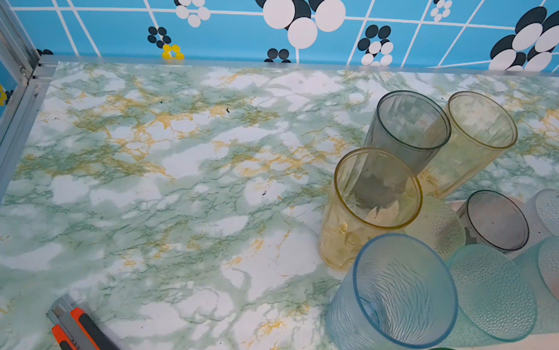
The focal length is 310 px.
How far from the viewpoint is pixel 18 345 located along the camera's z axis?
1.007ft

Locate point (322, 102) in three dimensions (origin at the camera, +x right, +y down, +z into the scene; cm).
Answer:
(7.7, -11.7, 53.6)

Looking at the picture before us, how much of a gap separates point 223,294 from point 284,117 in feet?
0.92

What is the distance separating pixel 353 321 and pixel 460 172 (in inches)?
8.73

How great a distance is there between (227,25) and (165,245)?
1.223ft

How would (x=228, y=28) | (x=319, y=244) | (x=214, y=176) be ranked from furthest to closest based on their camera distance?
(x=228, y=28), (x=214, y=176), (x=319, y=244)

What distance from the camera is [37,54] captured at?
55.6cm

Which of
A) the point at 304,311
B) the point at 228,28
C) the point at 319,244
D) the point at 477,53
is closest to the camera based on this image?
the point at 304,311

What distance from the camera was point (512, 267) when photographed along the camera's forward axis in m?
0.27

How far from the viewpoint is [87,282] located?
0.34 meters

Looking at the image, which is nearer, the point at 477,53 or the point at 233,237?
the point at 233,237

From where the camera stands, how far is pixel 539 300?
0.27 metres

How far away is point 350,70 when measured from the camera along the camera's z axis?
0.59 meters

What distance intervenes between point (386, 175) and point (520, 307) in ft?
0.52

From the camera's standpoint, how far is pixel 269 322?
0.34m

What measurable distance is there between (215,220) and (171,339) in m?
0.14

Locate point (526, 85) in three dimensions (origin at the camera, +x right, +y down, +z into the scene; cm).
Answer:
(51.4, -17.1, 61.9)

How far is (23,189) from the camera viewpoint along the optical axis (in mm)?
399

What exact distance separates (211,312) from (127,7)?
18.30 inches

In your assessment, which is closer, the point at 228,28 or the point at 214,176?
the point at 214,176

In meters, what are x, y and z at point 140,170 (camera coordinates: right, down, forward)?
(-0.190, -0.006, 0.429)

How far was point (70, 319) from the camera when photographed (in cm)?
31.5
